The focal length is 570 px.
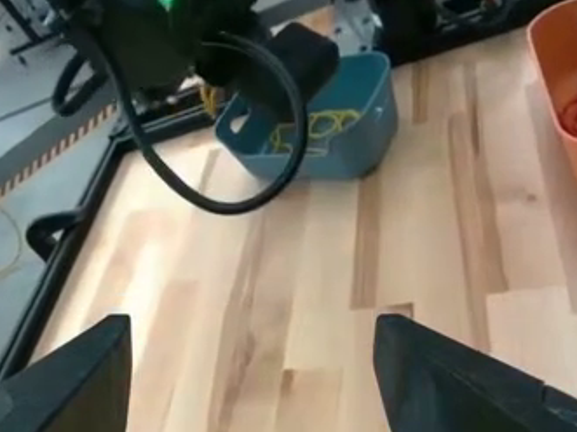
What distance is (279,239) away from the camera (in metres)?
0.479

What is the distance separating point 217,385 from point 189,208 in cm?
21.6

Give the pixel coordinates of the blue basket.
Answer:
(314, 128)

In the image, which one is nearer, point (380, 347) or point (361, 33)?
point (380, 347)

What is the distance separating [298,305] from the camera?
422 millimetres

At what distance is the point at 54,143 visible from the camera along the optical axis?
3021 millimetres

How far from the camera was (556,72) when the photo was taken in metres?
0.452

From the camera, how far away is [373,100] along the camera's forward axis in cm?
45.8

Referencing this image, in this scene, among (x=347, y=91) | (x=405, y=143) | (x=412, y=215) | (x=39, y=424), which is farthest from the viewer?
(x=347, y=91)

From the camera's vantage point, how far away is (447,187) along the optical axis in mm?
443

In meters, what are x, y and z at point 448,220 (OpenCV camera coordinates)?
(0.111, 0.004, 0.421)

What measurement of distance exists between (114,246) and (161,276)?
3.83 inches

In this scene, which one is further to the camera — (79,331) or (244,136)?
(244,136)

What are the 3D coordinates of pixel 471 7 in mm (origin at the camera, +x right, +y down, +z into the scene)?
(171, -198, 576)

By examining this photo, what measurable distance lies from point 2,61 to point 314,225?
5.047m

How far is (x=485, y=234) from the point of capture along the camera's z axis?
0.401m

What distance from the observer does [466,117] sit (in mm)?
487
